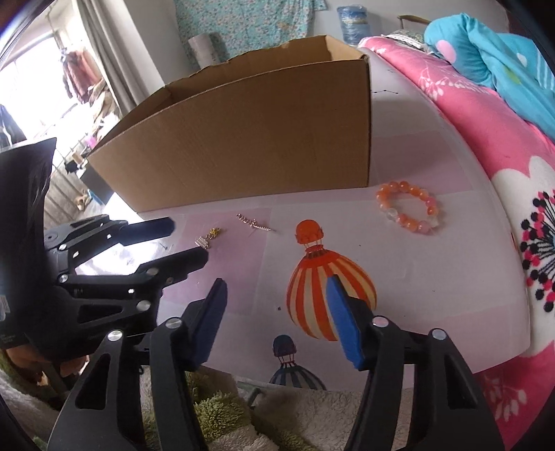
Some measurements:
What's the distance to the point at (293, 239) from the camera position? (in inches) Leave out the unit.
6

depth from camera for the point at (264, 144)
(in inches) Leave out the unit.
6

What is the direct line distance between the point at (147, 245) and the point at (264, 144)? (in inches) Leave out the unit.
7

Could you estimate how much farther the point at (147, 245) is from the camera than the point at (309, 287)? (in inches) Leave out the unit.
3

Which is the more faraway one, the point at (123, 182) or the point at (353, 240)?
point at (123, 182)

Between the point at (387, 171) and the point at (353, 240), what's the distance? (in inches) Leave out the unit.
3

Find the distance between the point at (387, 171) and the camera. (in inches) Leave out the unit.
7

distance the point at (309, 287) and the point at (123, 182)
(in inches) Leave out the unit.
9

